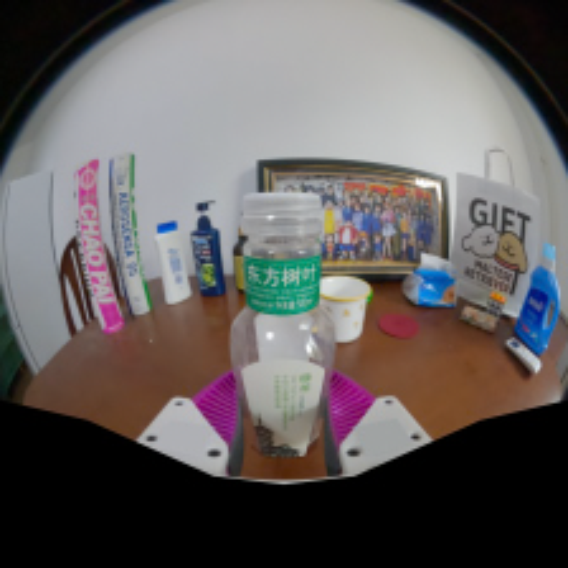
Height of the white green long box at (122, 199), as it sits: 36.2 cm
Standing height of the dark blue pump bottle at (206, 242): 17.6 cm
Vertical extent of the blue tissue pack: 9.6 cm
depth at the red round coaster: 38.3 cm
